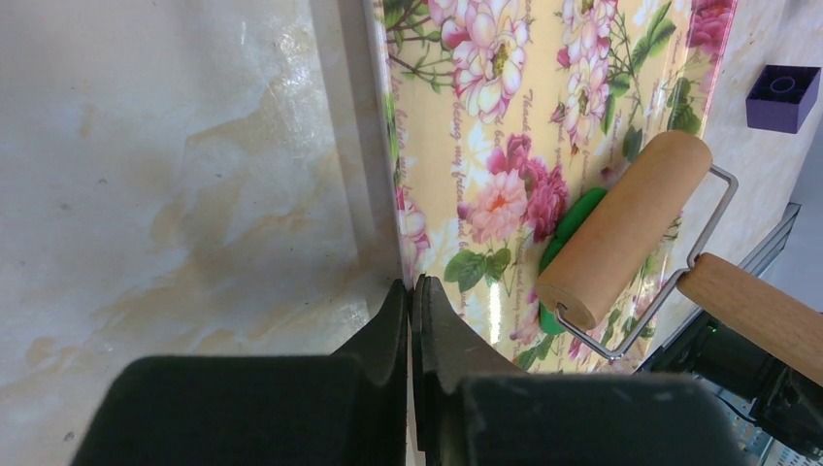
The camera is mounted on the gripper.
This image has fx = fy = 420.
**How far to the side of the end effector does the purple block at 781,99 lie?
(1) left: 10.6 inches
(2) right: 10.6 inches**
2

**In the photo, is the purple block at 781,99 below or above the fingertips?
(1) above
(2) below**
1

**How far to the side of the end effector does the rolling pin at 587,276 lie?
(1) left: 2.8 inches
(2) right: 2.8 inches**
2

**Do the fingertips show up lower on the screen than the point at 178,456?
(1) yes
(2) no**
2

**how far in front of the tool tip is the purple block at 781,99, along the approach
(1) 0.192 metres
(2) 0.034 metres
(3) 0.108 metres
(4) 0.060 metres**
1

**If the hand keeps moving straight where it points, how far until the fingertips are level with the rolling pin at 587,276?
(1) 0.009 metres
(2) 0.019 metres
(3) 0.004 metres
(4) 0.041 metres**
2

